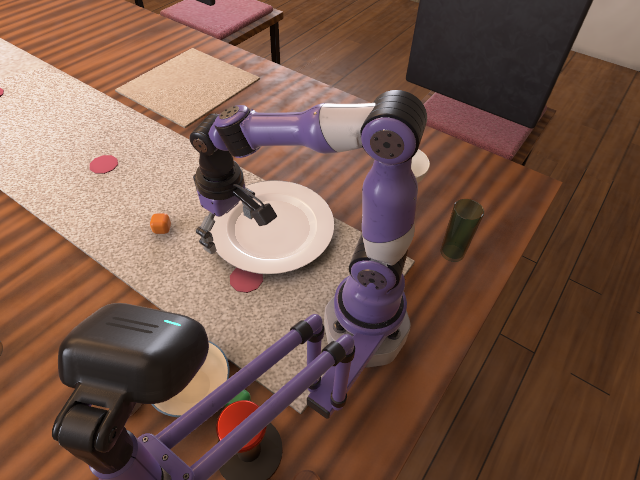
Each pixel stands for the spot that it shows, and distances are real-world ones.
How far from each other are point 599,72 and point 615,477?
8.147ft

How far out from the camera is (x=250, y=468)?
681 millimetres

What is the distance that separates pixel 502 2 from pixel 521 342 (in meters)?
1.130

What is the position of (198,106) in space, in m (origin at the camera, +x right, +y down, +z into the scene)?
(-0.330, -0.362, 1.265)

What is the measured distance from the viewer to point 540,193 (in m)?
1.087

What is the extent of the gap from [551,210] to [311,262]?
63.91 inches

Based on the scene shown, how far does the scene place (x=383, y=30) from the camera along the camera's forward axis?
3.216 metres

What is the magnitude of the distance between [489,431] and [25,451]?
129.5 cm

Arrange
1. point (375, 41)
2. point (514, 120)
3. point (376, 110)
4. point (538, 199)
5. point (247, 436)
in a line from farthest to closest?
point (375, 41) > point (514, 120) > point (538, 199) > point (376, 110) > point (247, 436)

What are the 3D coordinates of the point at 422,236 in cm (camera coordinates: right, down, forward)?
(21.8, -0.7, 99.3)

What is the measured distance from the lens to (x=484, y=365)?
1634mm

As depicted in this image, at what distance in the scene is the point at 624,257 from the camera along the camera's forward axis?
6.445ft

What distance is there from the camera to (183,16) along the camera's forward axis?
85.17 inches

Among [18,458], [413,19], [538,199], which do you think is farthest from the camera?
[413,19]

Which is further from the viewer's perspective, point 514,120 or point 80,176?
point 514,120

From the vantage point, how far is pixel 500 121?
169.3cm

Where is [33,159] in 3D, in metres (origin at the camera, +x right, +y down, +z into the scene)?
(-0.681, -0.191, 1.109)

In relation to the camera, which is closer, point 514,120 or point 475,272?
point 475,272

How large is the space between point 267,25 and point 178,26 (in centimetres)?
77.5

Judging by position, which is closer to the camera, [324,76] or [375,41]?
[324,76]

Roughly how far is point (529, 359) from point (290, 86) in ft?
4.060

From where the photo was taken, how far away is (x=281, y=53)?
2.983 m

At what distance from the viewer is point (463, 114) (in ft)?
5.628
